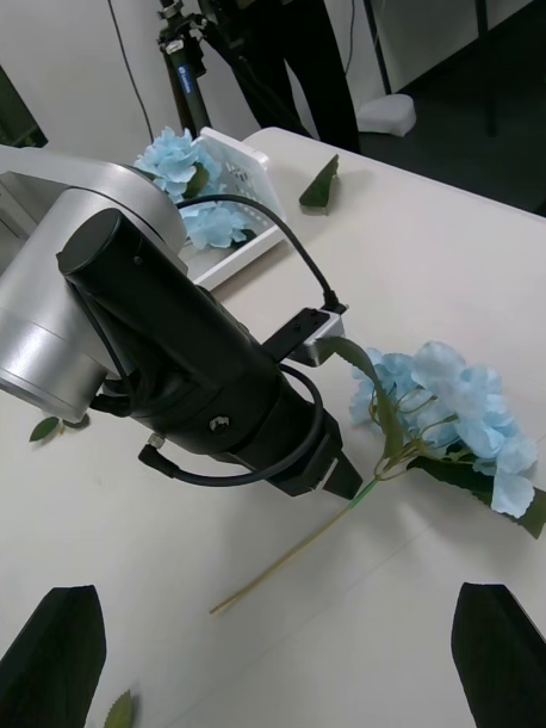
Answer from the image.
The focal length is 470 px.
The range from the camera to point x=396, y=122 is 2.19 metres.
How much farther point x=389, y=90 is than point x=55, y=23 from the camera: 0.70 metres.
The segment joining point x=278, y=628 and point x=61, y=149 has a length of 2.15 metres.
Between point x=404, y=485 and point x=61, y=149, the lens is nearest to point x=404, y=485.
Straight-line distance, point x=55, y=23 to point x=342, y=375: 1.98 metres.
